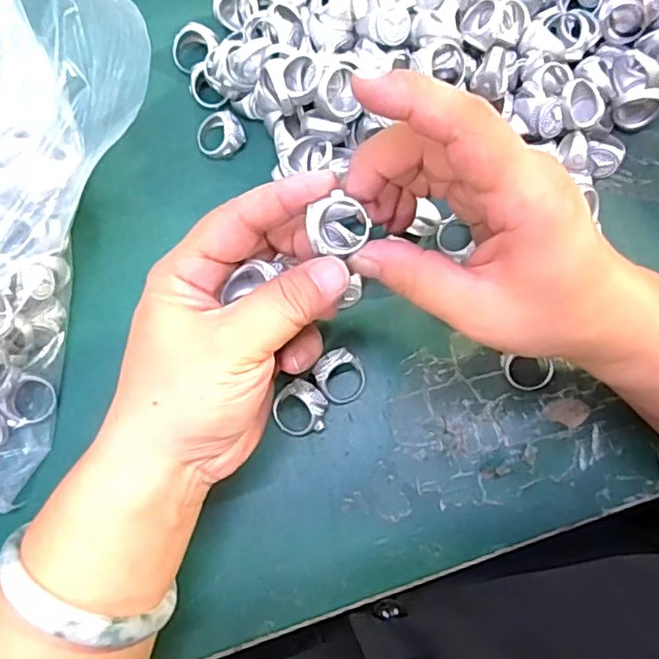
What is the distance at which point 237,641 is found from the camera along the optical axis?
10.65 inches

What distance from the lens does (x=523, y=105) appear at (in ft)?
0.998

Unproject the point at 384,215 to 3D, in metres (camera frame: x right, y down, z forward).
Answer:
(0.023, -0.047, 0.243)

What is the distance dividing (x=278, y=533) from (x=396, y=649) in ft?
0.310

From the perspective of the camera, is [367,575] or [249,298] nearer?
[249,298]

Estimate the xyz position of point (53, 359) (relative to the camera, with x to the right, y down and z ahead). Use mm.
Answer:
(-138, 15, 299)

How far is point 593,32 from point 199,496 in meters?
0.321

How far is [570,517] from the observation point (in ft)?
0.930

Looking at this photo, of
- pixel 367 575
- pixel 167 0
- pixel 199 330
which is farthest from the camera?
pixel 167 0

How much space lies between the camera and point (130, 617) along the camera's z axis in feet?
0.724

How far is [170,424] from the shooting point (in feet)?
0.688

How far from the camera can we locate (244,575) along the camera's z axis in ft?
0.910

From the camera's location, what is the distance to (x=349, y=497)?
28.5 centimetres

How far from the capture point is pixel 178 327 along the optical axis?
0.699 feet

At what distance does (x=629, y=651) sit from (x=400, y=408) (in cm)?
13.7

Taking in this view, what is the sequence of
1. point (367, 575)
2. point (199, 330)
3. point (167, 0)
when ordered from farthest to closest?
point (167, 0)
point (367, 575)
point (199, 330)

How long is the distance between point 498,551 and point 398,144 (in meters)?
0.190

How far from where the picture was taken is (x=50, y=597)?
210 mm

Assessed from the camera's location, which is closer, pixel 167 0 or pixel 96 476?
pixel 96 476

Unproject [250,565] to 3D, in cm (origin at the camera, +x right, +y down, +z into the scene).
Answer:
(-3.6, 10.7, 27.9)

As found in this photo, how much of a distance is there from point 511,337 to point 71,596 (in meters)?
0.179
